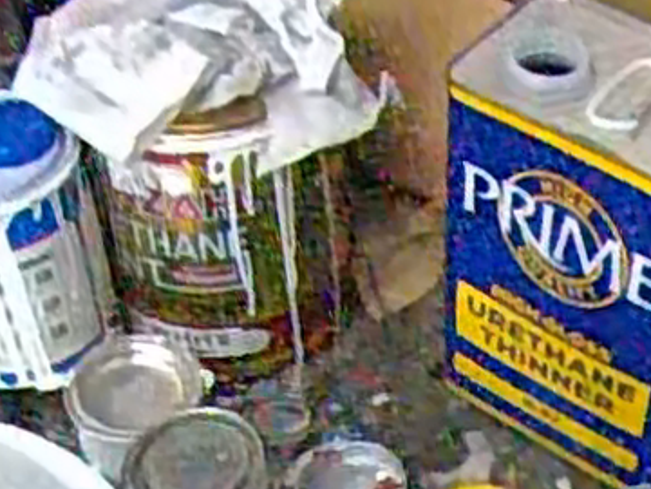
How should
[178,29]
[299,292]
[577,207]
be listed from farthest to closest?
[299,292] → [178,29] → [577,207]

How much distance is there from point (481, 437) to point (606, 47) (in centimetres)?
26.9

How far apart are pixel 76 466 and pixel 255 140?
20.5 centimetres

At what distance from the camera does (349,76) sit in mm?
725

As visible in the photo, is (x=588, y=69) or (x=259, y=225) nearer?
(x=588, y=69)

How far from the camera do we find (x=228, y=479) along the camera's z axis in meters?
0.649

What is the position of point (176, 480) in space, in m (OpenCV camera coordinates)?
(-0.072, 0.114, 0.637)

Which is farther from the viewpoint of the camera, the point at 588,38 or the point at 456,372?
the point at 456,372

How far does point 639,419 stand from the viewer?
71.8 cm

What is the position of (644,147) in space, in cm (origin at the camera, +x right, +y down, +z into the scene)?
(15.4, -4.7, 62.5)

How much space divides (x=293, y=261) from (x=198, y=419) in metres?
0.142

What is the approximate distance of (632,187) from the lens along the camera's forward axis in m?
0.621

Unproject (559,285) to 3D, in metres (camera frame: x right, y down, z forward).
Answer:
(0.125, 0.022, 0.695)

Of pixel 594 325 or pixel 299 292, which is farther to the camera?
pixel 299 292

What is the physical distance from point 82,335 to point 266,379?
4.95 inches

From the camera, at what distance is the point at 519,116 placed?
2.147 feet

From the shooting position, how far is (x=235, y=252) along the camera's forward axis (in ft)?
2.503

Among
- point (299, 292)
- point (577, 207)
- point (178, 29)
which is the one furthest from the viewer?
point (299, 292)

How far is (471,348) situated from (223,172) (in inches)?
7.61

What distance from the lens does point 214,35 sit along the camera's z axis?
712 millimetres

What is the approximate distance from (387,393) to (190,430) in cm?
20.1

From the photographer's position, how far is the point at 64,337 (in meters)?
0.743

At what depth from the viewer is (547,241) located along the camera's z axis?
0.687 m
